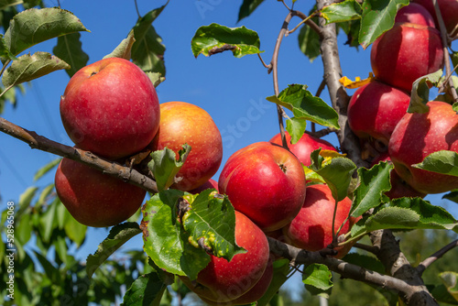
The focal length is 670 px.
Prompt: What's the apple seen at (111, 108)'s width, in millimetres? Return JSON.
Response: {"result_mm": 78}

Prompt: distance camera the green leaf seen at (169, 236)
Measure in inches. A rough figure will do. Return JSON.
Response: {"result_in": 19}

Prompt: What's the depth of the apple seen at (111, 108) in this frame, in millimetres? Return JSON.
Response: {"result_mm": 532}

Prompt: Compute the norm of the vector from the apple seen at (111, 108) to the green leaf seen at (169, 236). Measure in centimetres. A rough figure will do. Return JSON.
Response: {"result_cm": 12}

